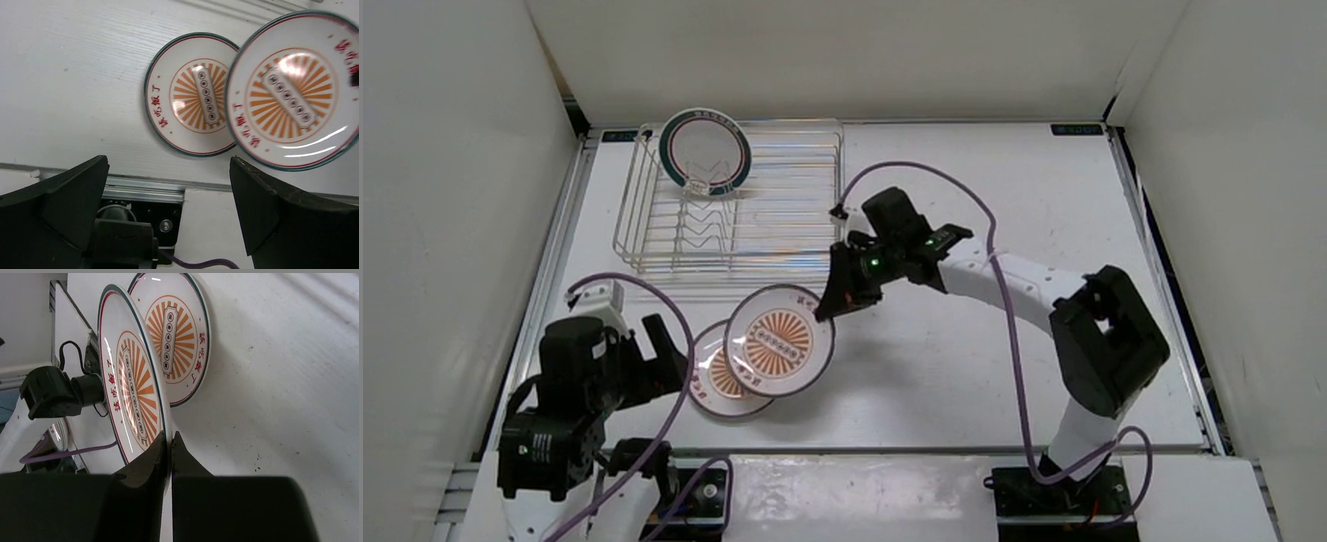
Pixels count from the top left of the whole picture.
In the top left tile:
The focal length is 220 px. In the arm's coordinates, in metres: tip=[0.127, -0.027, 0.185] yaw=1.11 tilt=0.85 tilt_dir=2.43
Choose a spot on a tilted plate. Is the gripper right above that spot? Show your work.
Tilted plate: pixel (294, 92)
Spot straight below the gripper: (139, 140)
Offset right in the image ≈ 0.168 m
Offset up in the image ≈ 0.061 m
Image right, in the arm's axes = (cos(yaw), sin(yaw)) = (cos(1.11), sin(1.11)) = (0.445, 0.896)
Image up, in the arm's axes = (-sin(yaw), cos(yaw)) = (-0.896, 0.445)
Move = offset right × image right + offset up × image up = 0.168 × (0.445, 0.896) + 0.061 × (-0.896, 0.445) = (0.020, 0.178) m
Goal = tip + move = (0.127, -0.027) + (0.020, 0.178) = (0.147, 0.151) m
Distance to move = √(0.020² + 0.178²) = 0.179 m
Lined up (within 0.02 m)? 0.179 ≥ 0.02, so no
